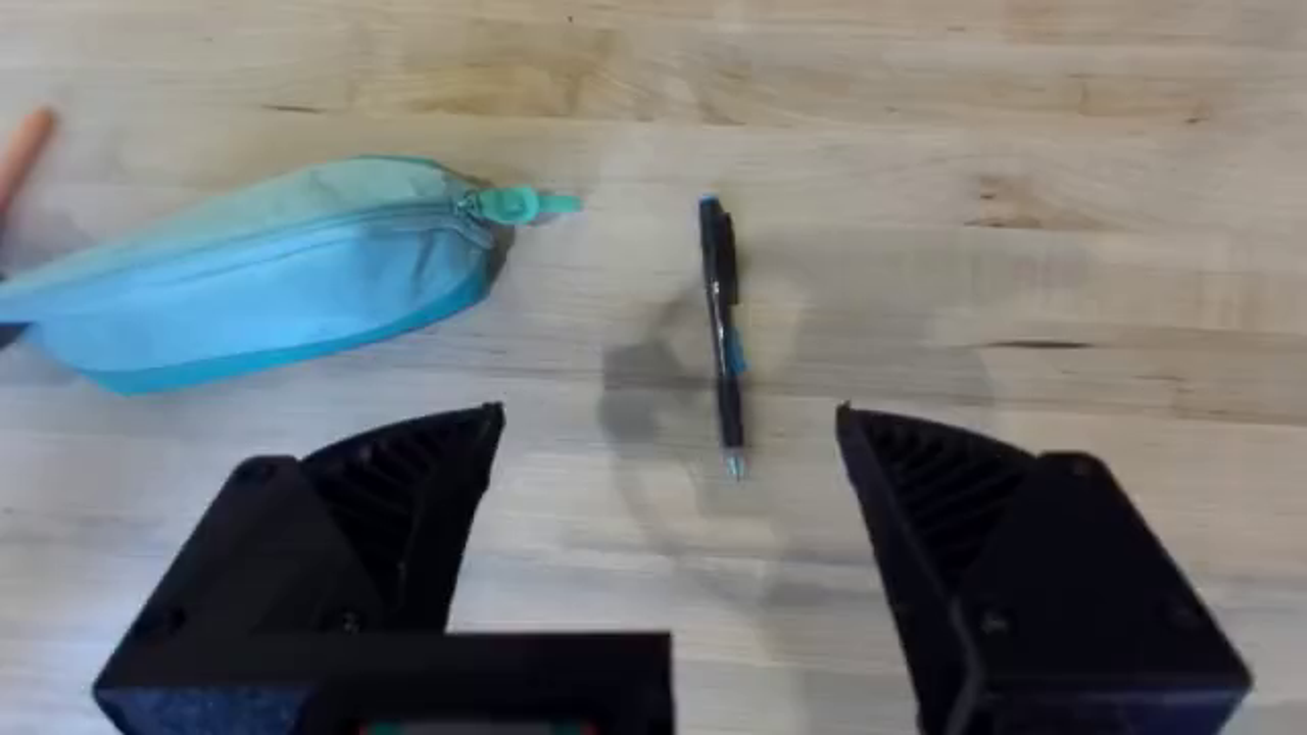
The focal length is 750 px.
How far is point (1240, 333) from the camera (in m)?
0.374
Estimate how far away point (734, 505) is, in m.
0.397
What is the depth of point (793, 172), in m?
0.383
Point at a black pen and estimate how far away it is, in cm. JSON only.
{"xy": [719, 335], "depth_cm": 38.6}
